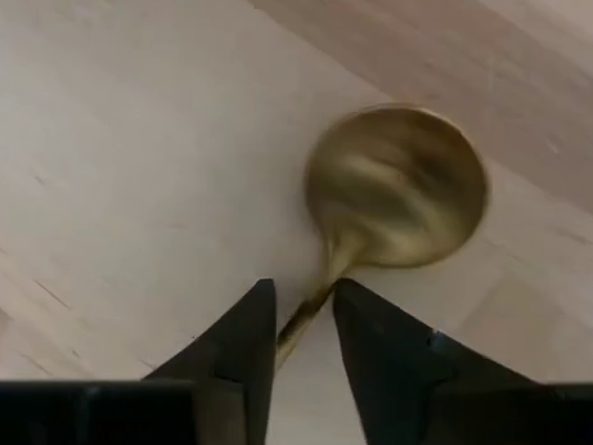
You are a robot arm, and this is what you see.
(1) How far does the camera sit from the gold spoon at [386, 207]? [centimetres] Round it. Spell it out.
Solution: ten centimetres
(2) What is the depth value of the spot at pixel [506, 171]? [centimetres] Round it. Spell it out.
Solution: ten centimetres
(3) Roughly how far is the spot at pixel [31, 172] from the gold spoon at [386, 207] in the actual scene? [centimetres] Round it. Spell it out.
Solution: nine centimetres
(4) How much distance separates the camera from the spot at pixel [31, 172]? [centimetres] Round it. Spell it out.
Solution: eleven centimetres
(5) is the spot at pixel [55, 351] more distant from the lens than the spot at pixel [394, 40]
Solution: yes
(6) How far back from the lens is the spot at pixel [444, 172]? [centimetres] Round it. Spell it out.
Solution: ten centimetres
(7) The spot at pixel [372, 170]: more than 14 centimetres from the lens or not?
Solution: no
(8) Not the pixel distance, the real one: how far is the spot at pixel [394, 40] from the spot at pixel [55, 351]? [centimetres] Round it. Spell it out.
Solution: twelve centimetres
